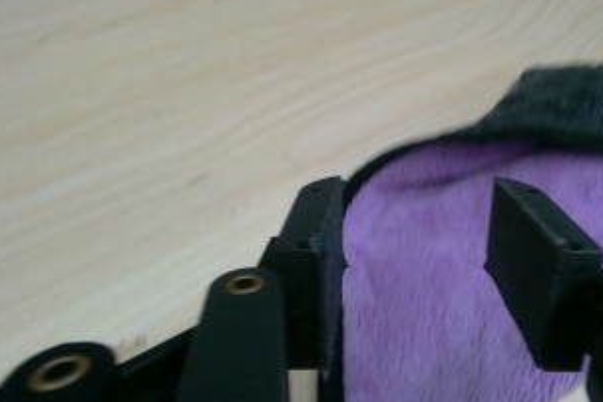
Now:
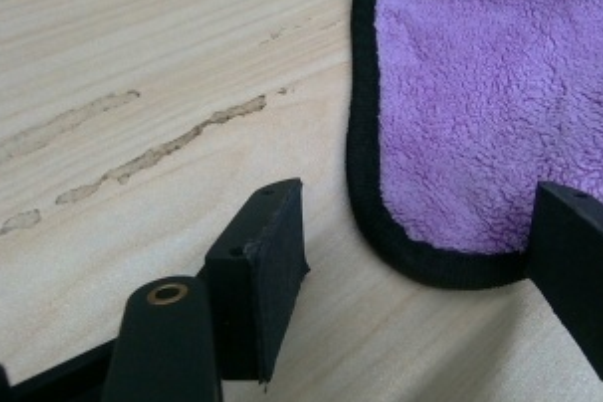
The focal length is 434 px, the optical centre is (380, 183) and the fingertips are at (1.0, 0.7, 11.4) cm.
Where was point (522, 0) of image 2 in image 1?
[453, 232]
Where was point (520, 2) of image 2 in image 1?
[452, 234]
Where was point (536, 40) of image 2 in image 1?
[464, 270]
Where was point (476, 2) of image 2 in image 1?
[418, 235]
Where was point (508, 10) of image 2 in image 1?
[443, 242]
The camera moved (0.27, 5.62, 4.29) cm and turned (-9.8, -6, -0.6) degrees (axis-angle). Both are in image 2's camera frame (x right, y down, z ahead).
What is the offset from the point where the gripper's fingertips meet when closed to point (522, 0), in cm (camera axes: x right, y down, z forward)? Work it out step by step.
In image 1: (453, 232)
Lens distortion: small
Without the rotation = (453, 232) rotated by (9.8, 6, 0.6) degrees = (500, 159)
Disparity in y = 159 - 0 = 159 px
Pixels from centre = 159 - 183 = -24 px
Depth = (focal length × move down - pixels from centre × move ahead) / disparity = (434 × 5.62 - (-24) × 4.29) / 159 = (2439.08 - (-102.96)) / 159 = 2542.04 / 159 = 16.0 cm
Right of the camera = (x - centre x) × depth / focal length = (522 - 380) × 16.0 / 434 = 5.2 cm
Down from the camera = (y - centre y) × depth / focal length = (0 - 183) × 16.0 / 434 = -6.7 cm
Offset = (right, down, depth) - fingertips = (5.2, -6.7, 16.0) - (1.0, 0.7, 11.4) = (4.2, -7.4, 4.6) cm
Between the fingers? no
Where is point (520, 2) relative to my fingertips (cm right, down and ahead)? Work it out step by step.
In image 1: (452, 234)
Lens distortion: small
Without the rotation = (452, 234) rotated by (9.8, 6, 0.6) degrees = (499, 161)
Disparity in y = 161 - 2 = 159 px
Pixels from centre = 161 - 183 = -22 px
Depth = (focal length × move down - pixels from centre × move ahead) / disparity = (434 × 5.62 - (-22) × 4.29) / 159 = (2439.08 - (-94.38)) / 159 = 2533.46 / 159 = 15.9 cm
Right of the camera = (x - centre x) × depth / focal length = (520 - 380) × 15.9 / 434 = 5.1 cm
Down from the camera = (y - centre y) × depth / focal length = (2 - 183) × 15.9 / 434 = -6.6 cm
Offset = (right, down, depth) - fingertips = (5.1, -6.6, 15.9) - (1.0, 0.7, 11.4) = (4.1, -7.3, 4.5) cm
Between the fingers? no
